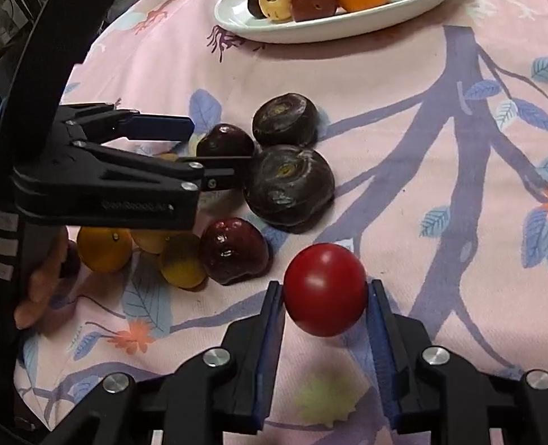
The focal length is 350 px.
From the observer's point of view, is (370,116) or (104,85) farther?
(104,85)

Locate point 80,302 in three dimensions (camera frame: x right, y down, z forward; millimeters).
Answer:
(-130, 53, 201)

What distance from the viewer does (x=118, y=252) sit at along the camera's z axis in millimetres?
198

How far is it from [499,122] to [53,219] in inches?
8.81

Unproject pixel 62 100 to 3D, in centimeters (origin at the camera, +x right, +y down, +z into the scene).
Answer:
(-33.3, -17.7, 43.9)

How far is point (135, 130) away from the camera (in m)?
0.224

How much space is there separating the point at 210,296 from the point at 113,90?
32.6cm

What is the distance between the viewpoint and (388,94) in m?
0.201

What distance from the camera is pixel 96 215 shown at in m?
0.128

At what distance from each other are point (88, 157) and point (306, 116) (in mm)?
121

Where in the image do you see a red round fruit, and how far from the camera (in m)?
(326, 297), 0.108 m

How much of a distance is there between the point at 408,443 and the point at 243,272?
10.3cm

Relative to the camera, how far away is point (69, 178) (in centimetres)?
11.8

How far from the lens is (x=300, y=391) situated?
0.131m

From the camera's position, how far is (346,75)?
224mm

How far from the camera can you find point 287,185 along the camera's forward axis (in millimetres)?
165

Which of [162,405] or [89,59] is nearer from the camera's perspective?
[162,405]

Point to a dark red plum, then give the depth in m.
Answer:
(235,250), 0.158 m

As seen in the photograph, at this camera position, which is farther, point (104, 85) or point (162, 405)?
point (104, 85)
